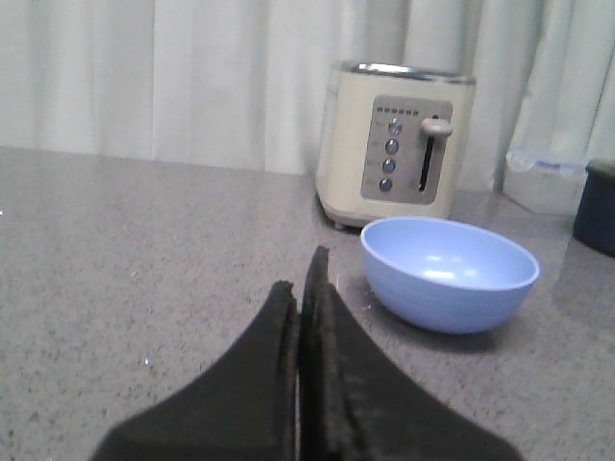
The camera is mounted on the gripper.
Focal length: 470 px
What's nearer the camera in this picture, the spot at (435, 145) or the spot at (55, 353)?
The closer one is the spot at (55, 353).
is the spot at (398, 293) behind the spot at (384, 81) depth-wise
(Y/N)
N
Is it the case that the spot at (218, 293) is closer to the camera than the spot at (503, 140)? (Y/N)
Y
